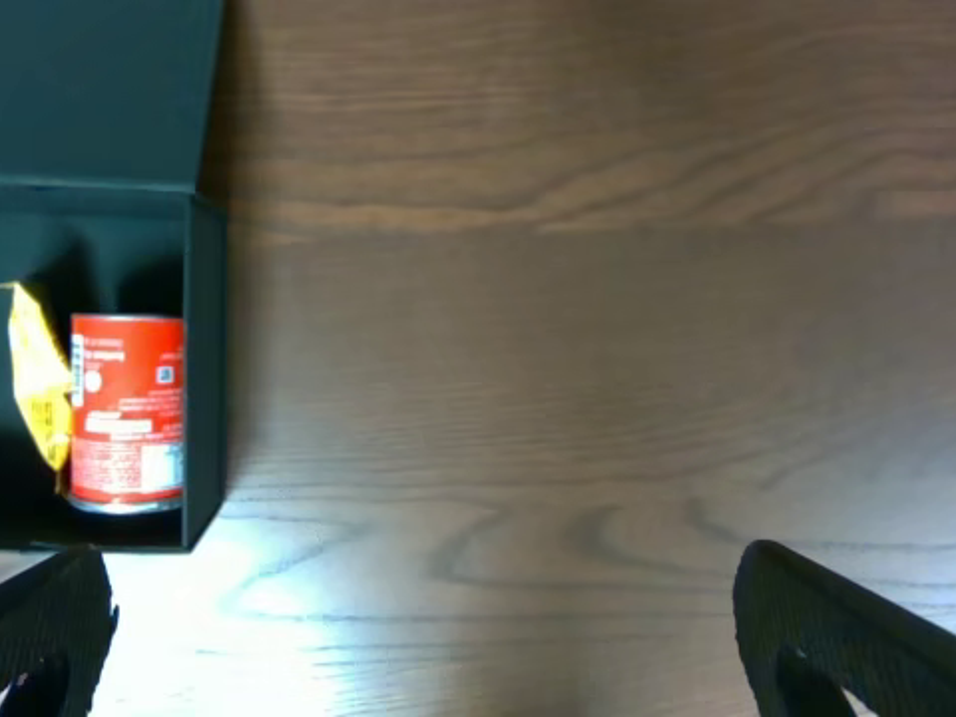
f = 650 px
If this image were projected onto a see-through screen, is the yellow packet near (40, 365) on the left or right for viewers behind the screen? Right
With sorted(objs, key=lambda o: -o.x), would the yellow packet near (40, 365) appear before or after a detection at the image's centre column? After
